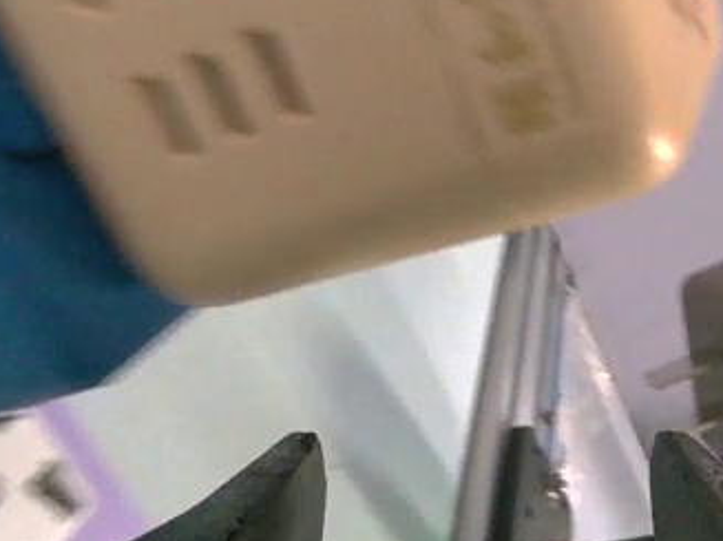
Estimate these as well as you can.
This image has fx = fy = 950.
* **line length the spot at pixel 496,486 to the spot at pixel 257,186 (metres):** 0.35
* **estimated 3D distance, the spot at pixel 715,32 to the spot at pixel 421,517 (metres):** 0.28
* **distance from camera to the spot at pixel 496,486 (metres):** 0.42
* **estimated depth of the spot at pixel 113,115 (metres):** 0.09
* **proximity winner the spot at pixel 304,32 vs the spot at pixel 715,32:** spot at pixel 304,32
